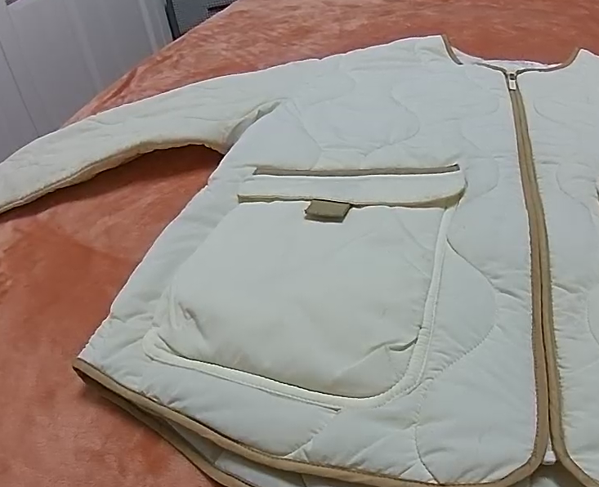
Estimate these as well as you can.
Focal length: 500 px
The point at (510, 442) — depth in centimetres? Round it.
=> 19 centimeters.
How far off is the point at (78, 442) from the point at (432, 239) in centimetres? Round it.
=> 24 centimeters.
what's the gap in depth from the point at (78, 442) to the point at (498, 240)
Use centimetres. Round it.
=> 5 centimeters.
distance camera the point at (230, 295)
Use centimetres. Round it.
=> 29 centimeters.
Distance of the point at (182, 412) from the lens in centimetres? Round it.
=> 23 centimeters.
the depth at the point at (364, 263) in centimetres? Round it.
=> 29 centimeters.
Tell me the distance between the camera and the point at (432, 239). Use centimetres. Round it.
=> 31 centimeters.
